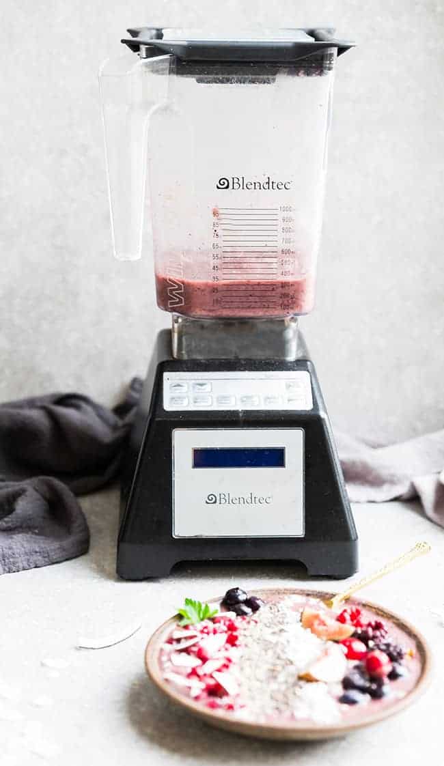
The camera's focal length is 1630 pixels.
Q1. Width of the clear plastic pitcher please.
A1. 15.9 centimeters

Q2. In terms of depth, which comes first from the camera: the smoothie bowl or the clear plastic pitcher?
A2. the smoothie bowl

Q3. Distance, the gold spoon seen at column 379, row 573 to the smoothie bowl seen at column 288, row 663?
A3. 13.1 centimeters

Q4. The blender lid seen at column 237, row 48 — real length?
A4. 16.4 centimeters

